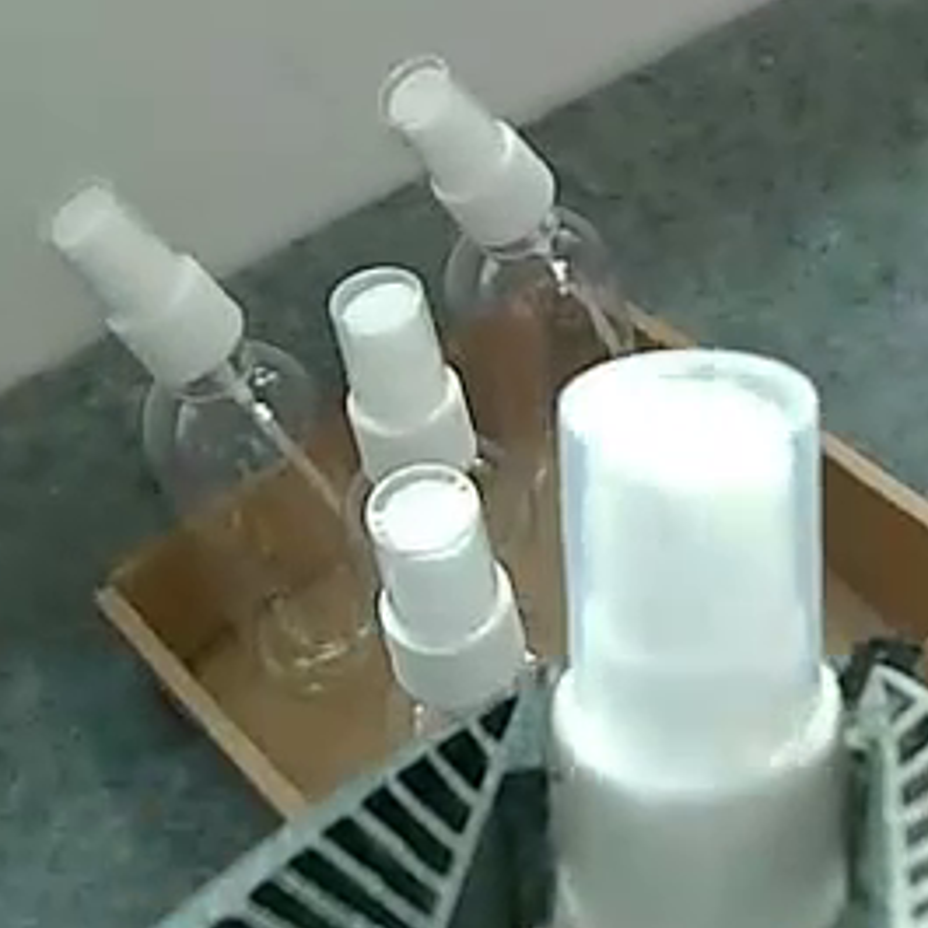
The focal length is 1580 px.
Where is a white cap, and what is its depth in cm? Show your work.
Pixel: (488, 180)
Opposite edges: (394, 70), (532, 228)
Span in the image = √((532 − 394)² + (228 − 70)²) = 210 px
Actual span ≈ 4.5 cm
Distance from the camera = focal length × actual span ÷ span in the image = 1580 × 4.5 ÷ 210 = 33.9 cm
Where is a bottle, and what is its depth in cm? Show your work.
Pixel: (232, 407)
Opposite edges: (148, 462), (314, 389)
Span in the image = √((314 − 148)² + (462 − 389)²) = 181 px
Actual span ≈ 4.0 cm
Distance from the camera = focal length × actual span ÷ span in the image = 1580 × 4.0 ÷ 181 = 34.9 cm
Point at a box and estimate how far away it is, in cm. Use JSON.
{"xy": [908, 572], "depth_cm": 37.8}
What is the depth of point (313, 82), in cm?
50.3
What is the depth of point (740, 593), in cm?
12.0
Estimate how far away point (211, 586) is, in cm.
40.0
